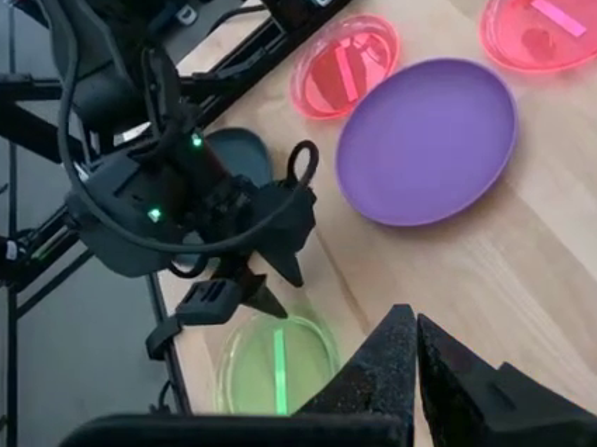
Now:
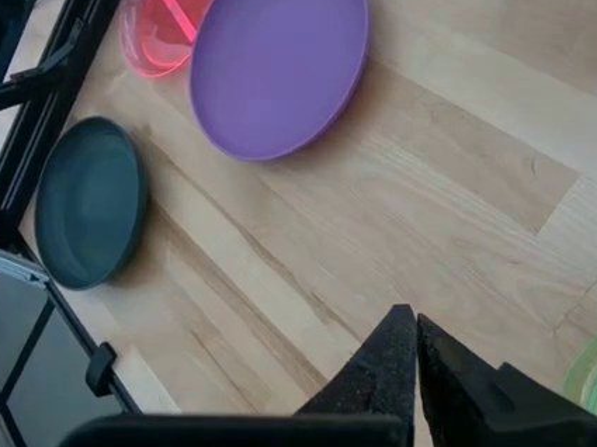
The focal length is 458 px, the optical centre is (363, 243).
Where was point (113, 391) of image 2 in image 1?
[166, 359]
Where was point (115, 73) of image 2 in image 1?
[272, 99]
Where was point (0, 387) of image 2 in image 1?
[19, 304]
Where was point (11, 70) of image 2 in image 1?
[188, 66]
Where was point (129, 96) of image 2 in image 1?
[279, 122]
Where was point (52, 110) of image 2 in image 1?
[209, 108]
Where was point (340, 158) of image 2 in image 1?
[446, 245]
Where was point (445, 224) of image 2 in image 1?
[520, 336]
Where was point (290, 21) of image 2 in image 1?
[442, 120]
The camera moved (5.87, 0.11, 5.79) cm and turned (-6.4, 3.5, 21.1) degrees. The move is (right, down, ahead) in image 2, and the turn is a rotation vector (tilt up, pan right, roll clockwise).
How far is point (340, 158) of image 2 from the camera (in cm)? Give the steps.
Match in image 1: (446, 245)
Lens distortion: small
With the camera's turn undone = (446, 245) rotated by (6.4, -3.5, -21.1) degrees = (404, 170)
Parallax in x = 404 - 340 = 64 px
Pixels from centre = 404 - 363 = 41 px
Depth = (focal length * move right - pixels from centre * move ahead) / parallax = (458 * 5.87 - 41 * 5.79) / 64 = (2688.46 - 237.39) / 64 = 2451.07 / 64 = 38.3 cm
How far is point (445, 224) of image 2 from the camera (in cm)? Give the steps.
Match in image 1: (520, 336)
Lens distortion: small
With the camera's turn undone = (520, 336) rotated by (6.4, -3.5, -21.1) degrees = (502, 228)
Parallax in x = 502 - 445 = 57 px
Pixels from centre = 502 - 363 = 139 px
Depth = (focal length * move right - pixels from centre * move ahead) / parallax = (458 * 5.87 - 139 * 5.79) / 57 = (2688.46 - 804.81) / 57 = 1883.65 / 57 = 33.0 cm
